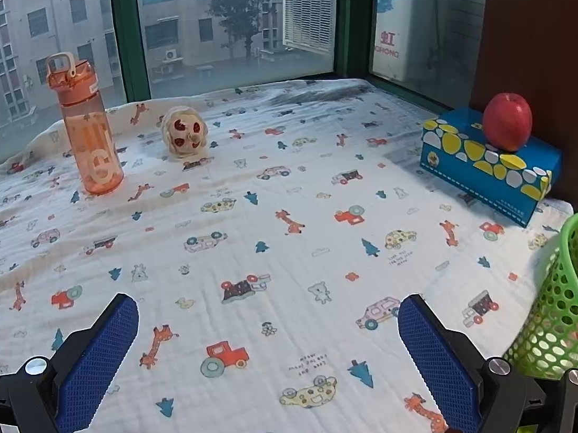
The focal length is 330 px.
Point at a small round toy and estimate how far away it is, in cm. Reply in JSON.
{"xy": [186, 132], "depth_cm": 52.5}
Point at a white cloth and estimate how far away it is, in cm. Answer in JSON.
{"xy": [245, 235], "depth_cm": 40.1}
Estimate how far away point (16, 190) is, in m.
0.499
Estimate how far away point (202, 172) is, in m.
0.521
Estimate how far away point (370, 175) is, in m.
0.495
